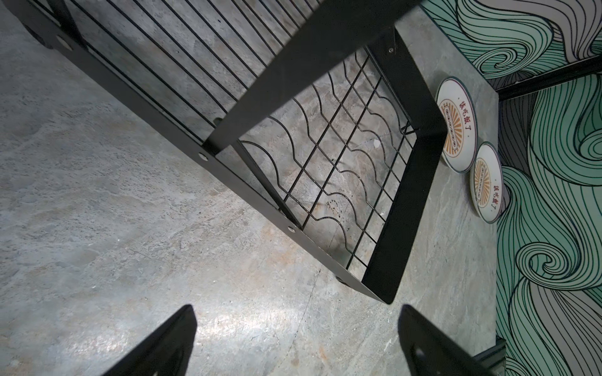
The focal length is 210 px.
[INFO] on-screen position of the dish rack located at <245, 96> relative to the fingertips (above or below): above
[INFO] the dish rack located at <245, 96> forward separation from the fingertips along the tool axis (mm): 32
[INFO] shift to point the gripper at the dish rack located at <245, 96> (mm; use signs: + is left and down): (+20, -82)
